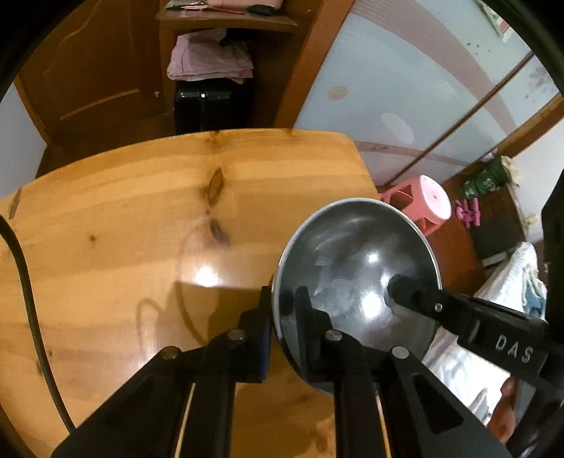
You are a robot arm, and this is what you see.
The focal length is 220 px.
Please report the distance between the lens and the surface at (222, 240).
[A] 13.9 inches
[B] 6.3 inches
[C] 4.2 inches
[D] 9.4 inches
B
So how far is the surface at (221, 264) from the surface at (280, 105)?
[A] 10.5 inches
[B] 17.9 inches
B
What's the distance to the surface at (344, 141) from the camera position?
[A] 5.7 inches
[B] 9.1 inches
B
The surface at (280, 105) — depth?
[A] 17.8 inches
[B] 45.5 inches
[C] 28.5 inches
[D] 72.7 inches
A
